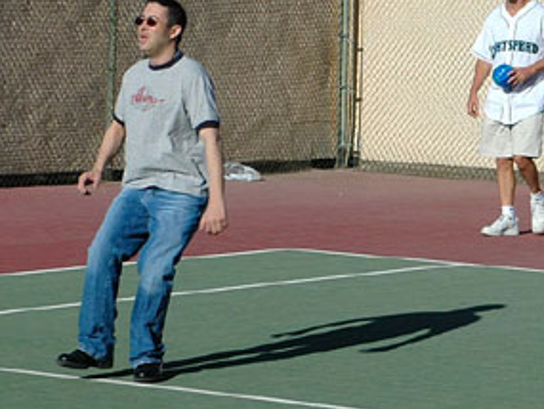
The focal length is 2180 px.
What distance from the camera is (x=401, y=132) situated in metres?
22.5

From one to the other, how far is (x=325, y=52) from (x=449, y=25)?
1482mm

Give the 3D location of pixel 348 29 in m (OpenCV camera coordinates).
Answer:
(0.80, -1.83, 22.72)

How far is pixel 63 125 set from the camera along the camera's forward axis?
20.4 meters

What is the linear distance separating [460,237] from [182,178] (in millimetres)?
6692

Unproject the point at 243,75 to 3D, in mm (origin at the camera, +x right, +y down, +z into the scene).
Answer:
(-287, -1293, 21856)

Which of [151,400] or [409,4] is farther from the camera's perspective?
[409,4]

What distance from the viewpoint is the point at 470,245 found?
1607 cm

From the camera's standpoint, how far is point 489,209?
18.8m

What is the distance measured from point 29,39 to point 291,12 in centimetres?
331

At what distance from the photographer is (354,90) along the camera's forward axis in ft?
74.9

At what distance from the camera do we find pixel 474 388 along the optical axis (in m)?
10.0

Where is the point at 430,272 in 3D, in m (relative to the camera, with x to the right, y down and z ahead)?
(1.04, 0.45, 14.35)

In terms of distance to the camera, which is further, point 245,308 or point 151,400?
point 245,308

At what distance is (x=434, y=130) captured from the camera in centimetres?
2220

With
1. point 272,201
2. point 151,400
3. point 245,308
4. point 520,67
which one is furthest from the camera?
point 272,201

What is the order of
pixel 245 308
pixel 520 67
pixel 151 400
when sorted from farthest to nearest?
1. pixel 520 67
2. pixel 245 308
3. pixel 151 400

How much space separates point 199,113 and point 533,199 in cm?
691

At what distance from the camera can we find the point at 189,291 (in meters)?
13.3

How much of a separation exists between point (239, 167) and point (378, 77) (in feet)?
6.85

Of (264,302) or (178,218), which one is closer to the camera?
(178,218)

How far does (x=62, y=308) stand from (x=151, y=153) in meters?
2.47

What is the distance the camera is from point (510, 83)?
1620cm
